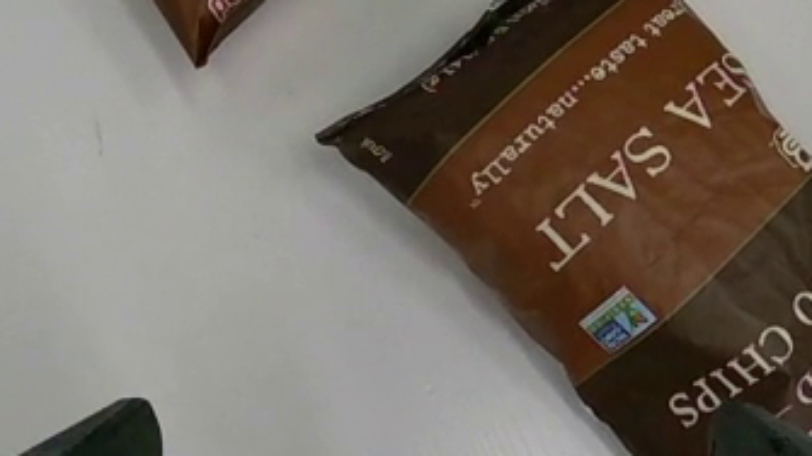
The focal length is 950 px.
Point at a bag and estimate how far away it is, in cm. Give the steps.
Location: (604, 163)
Edge pixels: (564, 368), (801, 145)
Apparent size = sqrt((801 - 564)**2 + (368 - 145)**2) = 325 px
True size ~ 12.5 cm
Depth = focal length * true size / apparent size = 950 * 12.5 / 325 = 36.5 cm
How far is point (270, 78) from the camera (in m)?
0.419
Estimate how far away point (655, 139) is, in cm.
35.6
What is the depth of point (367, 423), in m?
0.386
